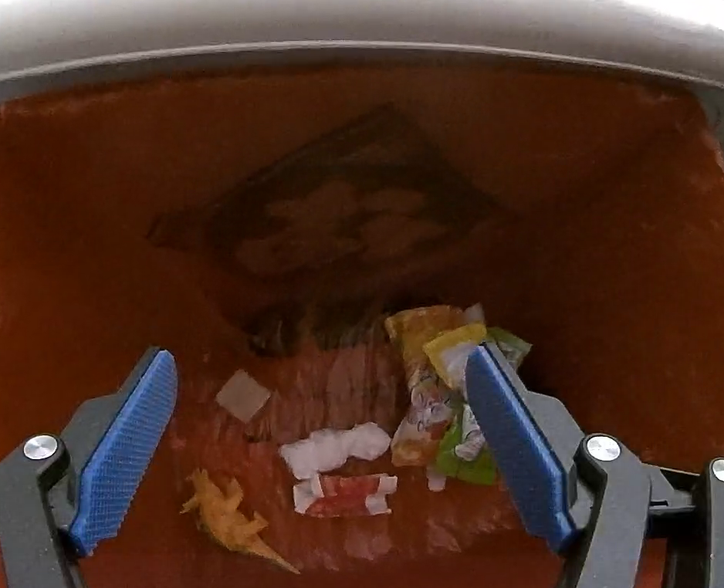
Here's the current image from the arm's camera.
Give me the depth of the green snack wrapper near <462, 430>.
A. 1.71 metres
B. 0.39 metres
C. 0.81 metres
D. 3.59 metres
B
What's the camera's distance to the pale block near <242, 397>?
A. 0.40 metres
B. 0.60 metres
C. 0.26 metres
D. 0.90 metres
A
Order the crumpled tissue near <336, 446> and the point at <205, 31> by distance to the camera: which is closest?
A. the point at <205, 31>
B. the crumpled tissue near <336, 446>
A
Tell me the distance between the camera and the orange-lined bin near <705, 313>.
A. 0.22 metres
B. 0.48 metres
A
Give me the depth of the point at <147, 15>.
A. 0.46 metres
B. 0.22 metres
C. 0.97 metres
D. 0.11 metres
D
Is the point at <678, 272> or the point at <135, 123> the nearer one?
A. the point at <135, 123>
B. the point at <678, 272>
A
